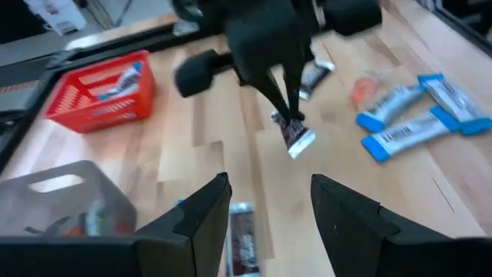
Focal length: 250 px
* **the dark bar @ (244,238) approach depth from fingertips (millimeters):** 94
* **the dark bar @ (244,238) left-right relation to gripper:** left
* **sideways move to the brown bar @ (294,136) (millimeters; use signs: + is right):** 37
* **end effector advance needed to reach the brown bar @ (294,136) (millimeters):** 148
